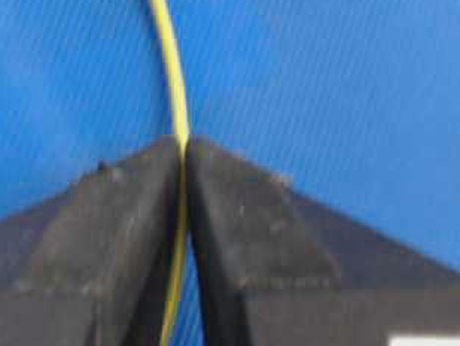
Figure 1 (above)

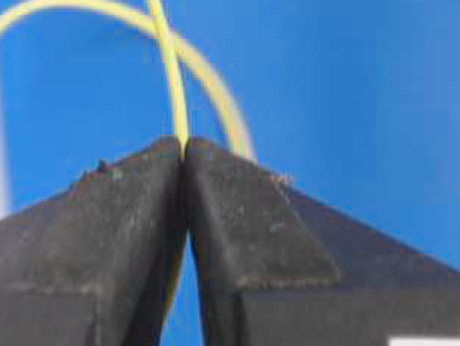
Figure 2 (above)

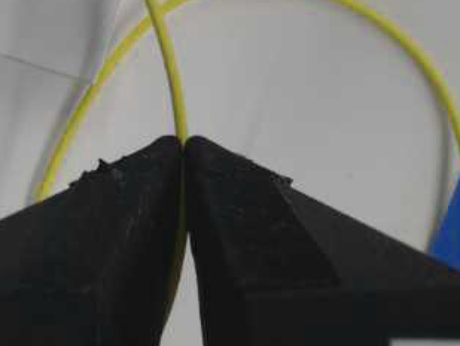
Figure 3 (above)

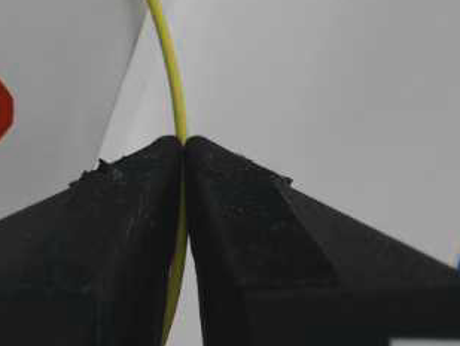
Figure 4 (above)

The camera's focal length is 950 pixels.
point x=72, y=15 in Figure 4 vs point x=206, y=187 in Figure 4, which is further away point x=72, y=15 in Figure 4
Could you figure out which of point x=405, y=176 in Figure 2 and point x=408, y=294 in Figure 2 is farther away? point x=405, y=176 in Figure 2
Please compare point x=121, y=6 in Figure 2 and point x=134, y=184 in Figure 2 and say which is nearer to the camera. point x=134, y=184 in Figure 2
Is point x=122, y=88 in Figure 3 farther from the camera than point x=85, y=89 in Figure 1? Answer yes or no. Yes.
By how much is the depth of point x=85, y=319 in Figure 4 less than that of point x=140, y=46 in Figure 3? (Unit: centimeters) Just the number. 13.1
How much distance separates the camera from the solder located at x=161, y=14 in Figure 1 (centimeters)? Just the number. 15.0
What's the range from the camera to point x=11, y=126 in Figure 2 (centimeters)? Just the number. 24.3
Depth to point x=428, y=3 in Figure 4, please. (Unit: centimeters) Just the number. 20.0
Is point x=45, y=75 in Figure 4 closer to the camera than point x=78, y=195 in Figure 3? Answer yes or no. No.
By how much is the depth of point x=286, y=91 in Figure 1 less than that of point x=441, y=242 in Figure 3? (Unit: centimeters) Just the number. 7.3
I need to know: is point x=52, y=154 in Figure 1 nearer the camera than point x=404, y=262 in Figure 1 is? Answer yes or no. No.
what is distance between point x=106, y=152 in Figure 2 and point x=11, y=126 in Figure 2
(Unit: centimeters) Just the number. 2.6
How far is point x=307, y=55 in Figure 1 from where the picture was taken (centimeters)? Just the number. 15.8
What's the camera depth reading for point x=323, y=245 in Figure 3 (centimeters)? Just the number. 9.6
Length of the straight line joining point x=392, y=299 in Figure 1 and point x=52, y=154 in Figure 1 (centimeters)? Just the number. 8.2
